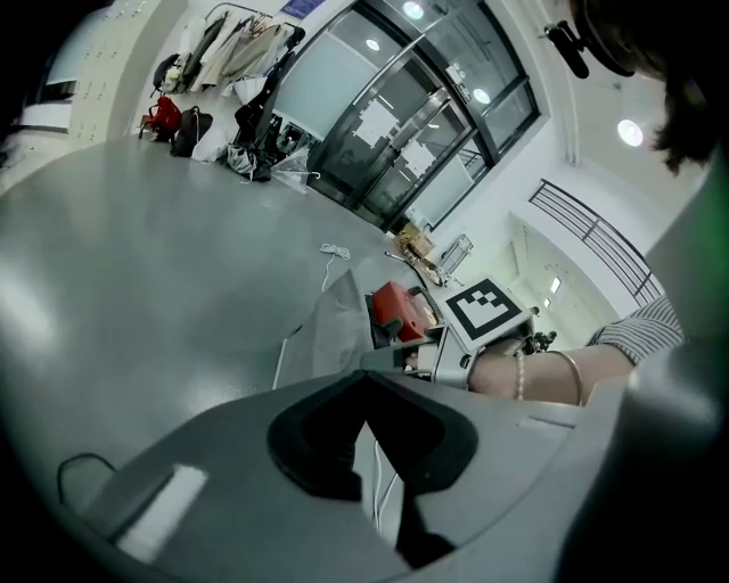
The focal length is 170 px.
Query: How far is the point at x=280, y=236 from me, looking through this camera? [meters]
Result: approximately 1.015m
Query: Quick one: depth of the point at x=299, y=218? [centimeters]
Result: approximately 135.7cm
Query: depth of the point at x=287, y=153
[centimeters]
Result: approximately 200.1cm
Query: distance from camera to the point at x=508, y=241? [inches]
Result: approximately 159.1in
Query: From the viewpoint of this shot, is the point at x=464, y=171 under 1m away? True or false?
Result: false
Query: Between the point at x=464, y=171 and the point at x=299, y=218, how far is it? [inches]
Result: approximately 130.4in
